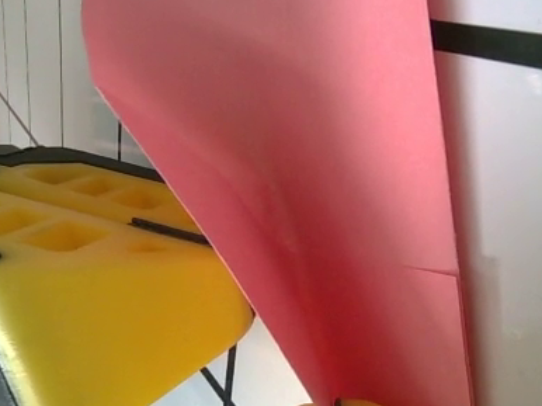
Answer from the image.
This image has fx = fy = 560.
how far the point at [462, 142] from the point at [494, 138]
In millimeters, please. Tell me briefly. The Euclidean distance from the point at [462, 142] to the point at [494, 138] measures 5 millimeters.
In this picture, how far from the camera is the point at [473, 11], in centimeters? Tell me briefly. Relative to the camera, the point at [473, 11] sits at a depth of 7 centimeters.
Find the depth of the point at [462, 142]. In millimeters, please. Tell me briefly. The distance between the lens and the point at [462, 142] is 76 millimeters.
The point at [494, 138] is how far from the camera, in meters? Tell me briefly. The camera sees the point at [494, 138] at a depth of 0.07 meters.
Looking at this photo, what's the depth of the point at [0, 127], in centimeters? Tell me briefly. The camera sees the point at [0, 127] at a depth of 54 centimeters.
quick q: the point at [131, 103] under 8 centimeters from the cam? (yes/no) no
